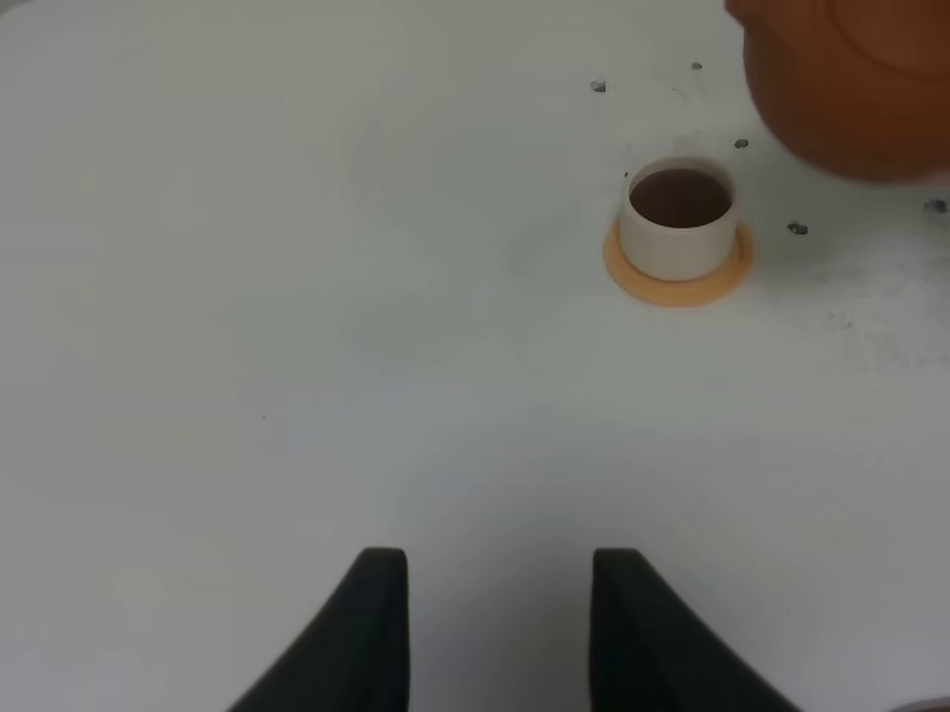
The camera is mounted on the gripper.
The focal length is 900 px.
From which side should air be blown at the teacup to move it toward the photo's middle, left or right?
Right
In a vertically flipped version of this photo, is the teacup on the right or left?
Right
